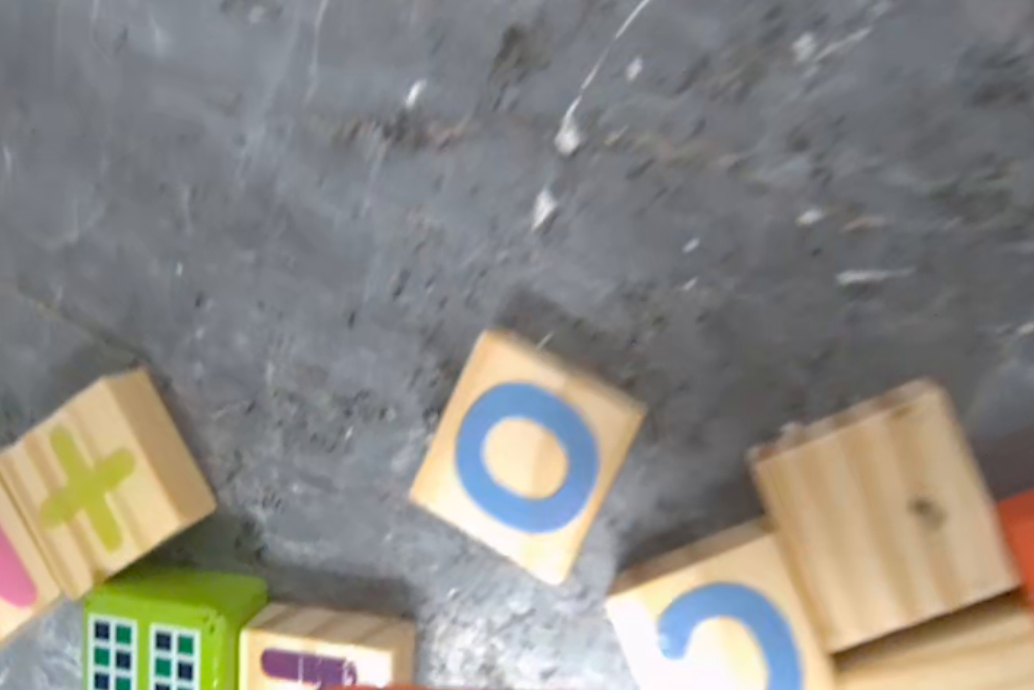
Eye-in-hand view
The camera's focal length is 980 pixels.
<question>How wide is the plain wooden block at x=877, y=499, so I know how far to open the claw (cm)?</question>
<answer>3.0</answer>
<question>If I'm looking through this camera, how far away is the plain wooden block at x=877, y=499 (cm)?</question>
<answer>14.9</answer>
